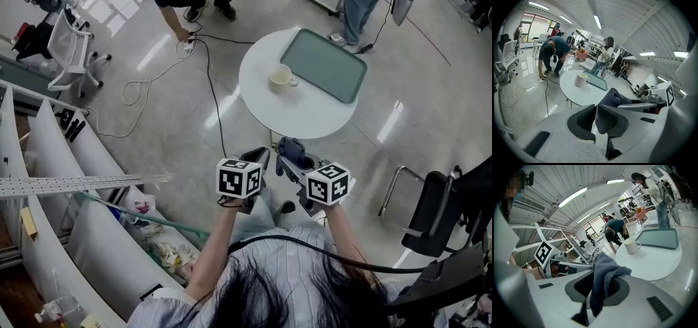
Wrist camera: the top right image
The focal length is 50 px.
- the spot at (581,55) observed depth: 247.2 centimeters.
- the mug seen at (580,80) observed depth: 32.1 centimeters.
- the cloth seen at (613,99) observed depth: 10.6 centimeters.
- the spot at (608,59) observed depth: 106.1 centimeters.
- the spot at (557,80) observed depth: 103.1 centimeters.
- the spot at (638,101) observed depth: 11.7 centimeters.
